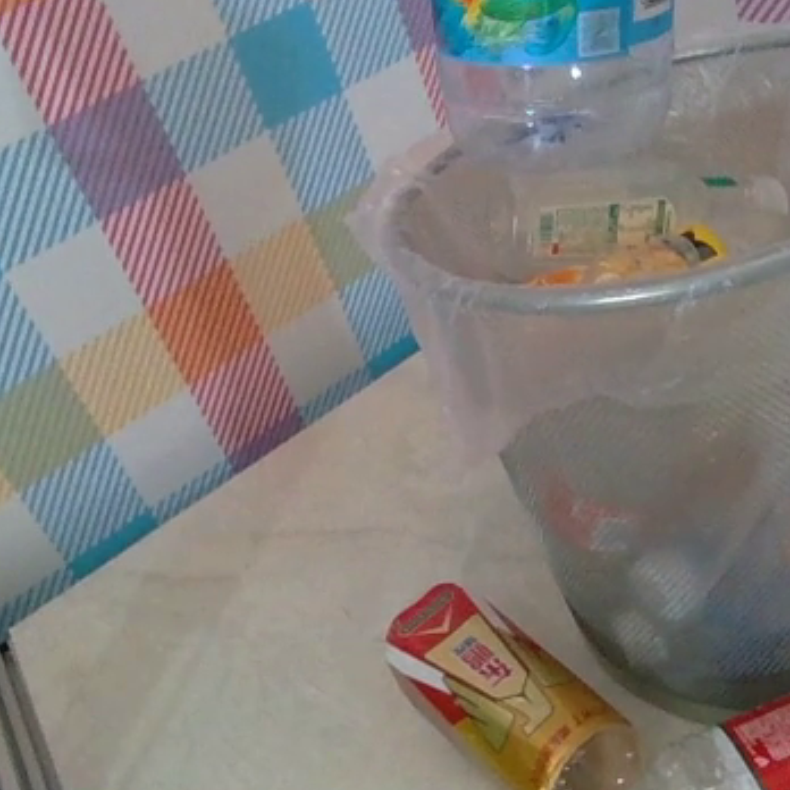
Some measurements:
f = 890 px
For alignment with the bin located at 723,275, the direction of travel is right.
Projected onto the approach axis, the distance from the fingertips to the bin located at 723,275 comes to 8.5 inches.
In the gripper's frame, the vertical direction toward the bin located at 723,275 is down.
